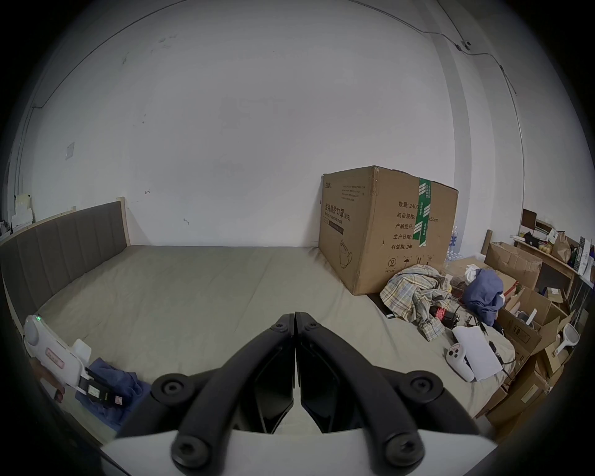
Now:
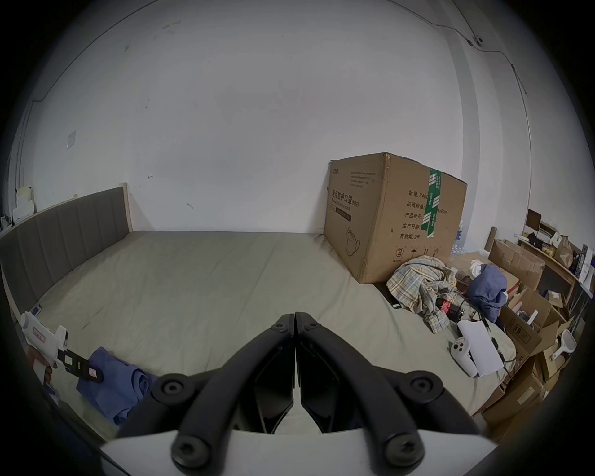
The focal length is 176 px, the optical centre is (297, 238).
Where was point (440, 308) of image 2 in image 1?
[434, 315]
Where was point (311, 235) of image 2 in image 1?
[306, 248]
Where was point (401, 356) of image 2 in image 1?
[394, 365]
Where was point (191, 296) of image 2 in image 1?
[188, 310]
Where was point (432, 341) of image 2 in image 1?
[426, 349]
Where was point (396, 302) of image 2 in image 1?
[389, 312]
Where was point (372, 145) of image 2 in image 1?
[363, 157]
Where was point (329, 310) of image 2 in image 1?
[323, 320]
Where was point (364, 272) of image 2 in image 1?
[357, 283]
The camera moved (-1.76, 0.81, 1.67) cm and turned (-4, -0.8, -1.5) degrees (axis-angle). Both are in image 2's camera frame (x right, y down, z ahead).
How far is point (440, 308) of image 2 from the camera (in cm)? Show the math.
In image 1: (434, 315)
Lens distortion: too large to triangulate
Depth: about 45.3 cm
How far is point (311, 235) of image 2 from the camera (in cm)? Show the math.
In image 1: (306, 248)
Lens distortion: small
Corrected for the turn = (306, 248) rotated by (4, 0.8, 1.5) degrees = (308, 236)
Disparity in x = 308 - 311 = -3 px, too small to triangulate
Depth: about 114.9 cm
